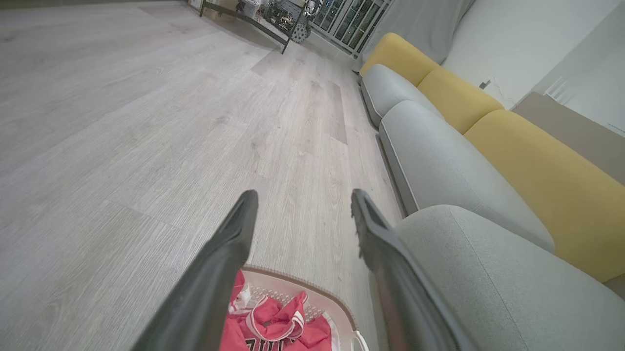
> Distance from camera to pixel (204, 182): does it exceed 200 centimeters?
no
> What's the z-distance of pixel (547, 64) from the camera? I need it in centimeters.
approx. 182.4 centimeters
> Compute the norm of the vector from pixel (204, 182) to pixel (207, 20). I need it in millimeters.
approx. 1721 millimeters
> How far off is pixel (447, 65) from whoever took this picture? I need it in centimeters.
approx. 307.2 centimeters
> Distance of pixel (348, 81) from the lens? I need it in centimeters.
approx. 280.7 centimeters
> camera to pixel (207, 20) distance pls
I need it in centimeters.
approx. 185.4 centimeters
